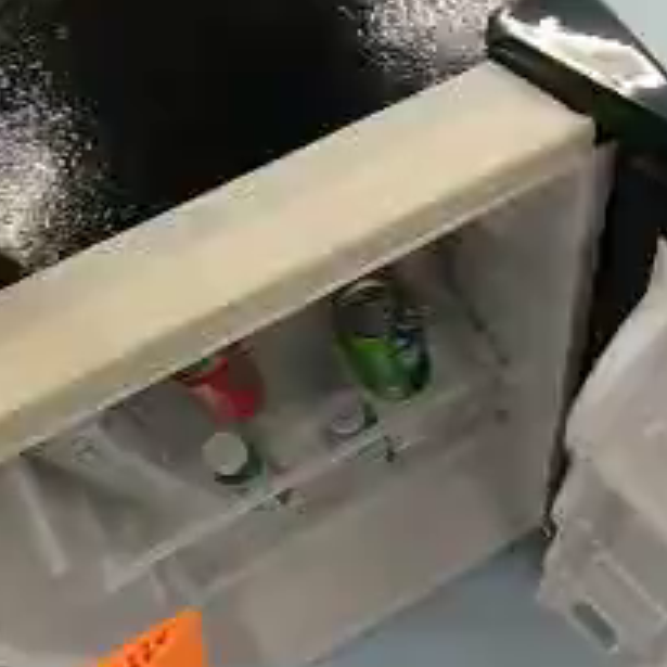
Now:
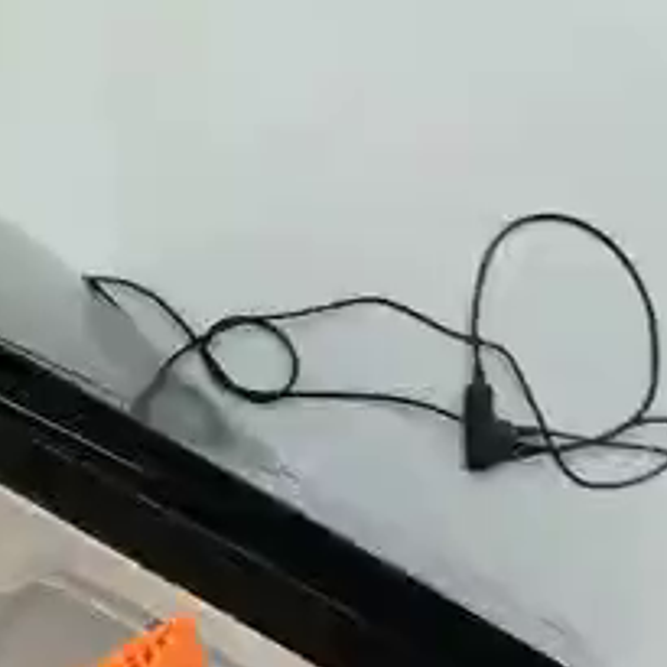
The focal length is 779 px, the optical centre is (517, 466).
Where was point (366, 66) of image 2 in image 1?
out of view
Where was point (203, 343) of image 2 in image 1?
hidden
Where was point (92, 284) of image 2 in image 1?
hidden
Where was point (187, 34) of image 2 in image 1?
hidden
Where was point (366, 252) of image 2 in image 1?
out of view
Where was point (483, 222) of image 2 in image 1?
out of view
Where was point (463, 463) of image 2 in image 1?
out of view
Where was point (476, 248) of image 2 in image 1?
out of view
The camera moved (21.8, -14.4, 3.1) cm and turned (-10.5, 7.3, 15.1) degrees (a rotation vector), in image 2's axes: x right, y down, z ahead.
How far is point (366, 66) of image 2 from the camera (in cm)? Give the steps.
Match in image 1: out of view, so can't triangulate
Depth ≈ 114.8 cm
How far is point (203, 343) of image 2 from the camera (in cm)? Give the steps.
Match in image 1: hidden, so can't triangulate
Depth ≈ 107.3 cm
